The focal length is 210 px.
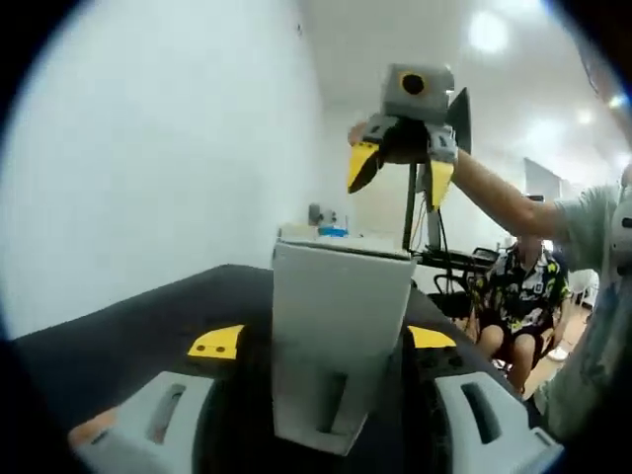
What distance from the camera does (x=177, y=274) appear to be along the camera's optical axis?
1.474 feet

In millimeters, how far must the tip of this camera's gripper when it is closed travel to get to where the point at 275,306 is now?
36

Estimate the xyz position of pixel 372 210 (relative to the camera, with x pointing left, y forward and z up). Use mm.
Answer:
(-604, 2355, 307)

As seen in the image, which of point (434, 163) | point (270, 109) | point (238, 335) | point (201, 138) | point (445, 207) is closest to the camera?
point (238, 335)

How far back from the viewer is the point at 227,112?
22.13 inches

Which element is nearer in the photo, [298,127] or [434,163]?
[434,163]

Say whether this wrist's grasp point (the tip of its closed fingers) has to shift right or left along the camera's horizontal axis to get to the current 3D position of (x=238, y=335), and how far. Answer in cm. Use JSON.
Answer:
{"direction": "left", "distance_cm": 3.8}

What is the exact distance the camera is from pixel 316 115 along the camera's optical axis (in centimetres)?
192.2

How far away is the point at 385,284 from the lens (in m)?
0.083

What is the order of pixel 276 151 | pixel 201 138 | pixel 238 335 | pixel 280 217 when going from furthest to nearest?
pixel 280 217 → pixel 276 151 → pixel 201 138 → pixel 238 335

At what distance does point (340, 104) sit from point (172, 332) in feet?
8.978

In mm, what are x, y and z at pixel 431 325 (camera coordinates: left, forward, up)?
(-232, 367, -185)

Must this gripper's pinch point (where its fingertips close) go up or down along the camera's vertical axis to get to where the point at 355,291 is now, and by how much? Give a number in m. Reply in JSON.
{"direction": "up", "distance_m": 0.027}

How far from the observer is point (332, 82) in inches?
73.85

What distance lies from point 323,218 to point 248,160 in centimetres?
161.1

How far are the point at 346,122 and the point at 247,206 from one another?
2012 mm

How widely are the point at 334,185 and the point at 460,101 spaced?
1.873m

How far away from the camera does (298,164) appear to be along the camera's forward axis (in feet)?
5.082

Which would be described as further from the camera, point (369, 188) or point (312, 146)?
point (369, 188)

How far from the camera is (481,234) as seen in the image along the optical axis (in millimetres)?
2207

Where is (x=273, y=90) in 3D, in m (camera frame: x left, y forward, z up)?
(0.243, 0.857, 0.751)

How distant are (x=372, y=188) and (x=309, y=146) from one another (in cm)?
92.3

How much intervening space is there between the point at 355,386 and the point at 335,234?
4.978 feet

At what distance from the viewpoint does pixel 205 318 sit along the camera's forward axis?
1.014 feet

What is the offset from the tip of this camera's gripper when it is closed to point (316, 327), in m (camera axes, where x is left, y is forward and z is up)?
(-0.001, -0.032, 0.008)

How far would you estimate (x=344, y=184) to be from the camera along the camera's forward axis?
235.8 centimetres

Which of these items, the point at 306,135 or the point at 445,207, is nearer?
the point at 306,135
